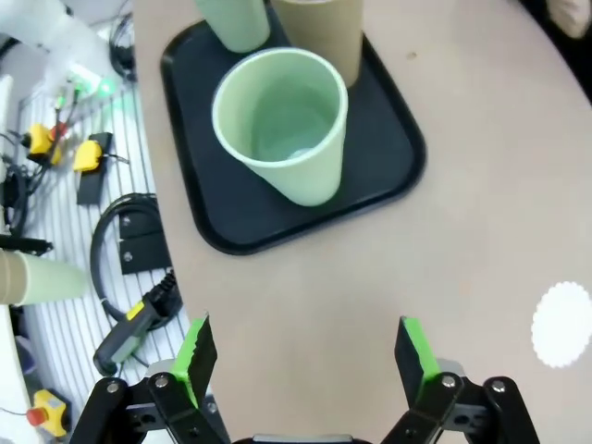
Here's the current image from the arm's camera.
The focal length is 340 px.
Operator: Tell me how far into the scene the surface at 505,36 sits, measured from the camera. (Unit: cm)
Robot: 34 centimeters
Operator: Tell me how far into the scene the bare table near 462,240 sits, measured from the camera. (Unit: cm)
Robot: 32 centimeters
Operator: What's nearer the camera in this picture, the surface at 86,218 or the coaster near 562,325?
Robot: The coaster near 562,325
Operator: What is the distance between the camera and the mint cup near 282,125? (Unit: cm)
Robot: 29 centimeters
